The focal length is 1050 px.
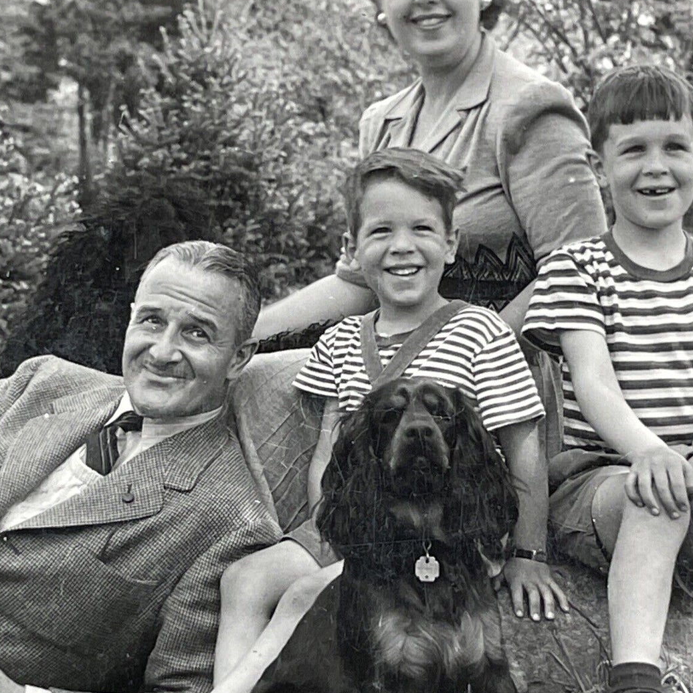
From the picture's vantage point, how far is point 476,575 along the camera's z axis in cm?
227

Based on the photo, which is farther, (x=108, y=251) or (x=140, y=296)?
(x=108, y=251)

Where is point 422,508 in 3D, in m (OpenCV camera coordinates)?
(0.16, 0.34, 2.21)

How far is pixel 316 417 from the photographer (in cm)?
267

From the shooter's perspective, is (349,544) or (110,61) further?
(110,61)

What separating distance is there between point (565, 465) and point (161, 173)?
152 centimetres

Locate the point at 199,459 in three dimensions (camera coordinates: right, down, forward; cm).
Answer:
(-37, 28, 262)

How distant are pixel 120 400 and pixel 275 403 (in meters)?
0.42

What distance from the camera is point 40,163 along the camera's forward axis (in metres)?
3.48

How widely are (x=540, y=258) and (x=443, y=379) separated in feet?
2.21

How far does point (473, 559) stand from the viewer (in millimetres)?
2272

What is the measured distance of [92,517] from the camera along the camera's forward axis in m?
2.54

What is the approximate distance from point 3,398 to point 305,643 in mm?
1139

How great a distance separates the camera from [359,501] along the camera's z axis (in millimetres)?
2248

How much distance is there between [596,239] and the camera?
2797 mm

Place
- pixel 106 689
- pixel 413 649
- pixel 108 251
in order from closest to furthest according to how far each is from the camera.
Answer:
pixel 413 649
pixel 106 689
pixel 108 251

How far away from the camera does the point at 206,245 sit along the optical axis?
106 inches

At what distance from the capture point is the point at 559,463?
2.78 metres

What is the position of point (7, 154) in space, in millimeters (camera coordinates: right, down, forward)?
(-1179, -666, 3669)

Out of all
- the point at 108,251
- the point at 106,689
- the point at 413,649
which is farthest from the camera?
the point at 108,251

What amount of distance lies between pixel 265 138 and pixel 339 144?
0.24 meters

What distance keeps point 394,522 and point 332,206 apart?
1.43m

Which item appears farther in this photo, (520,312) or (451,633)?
(520,312)
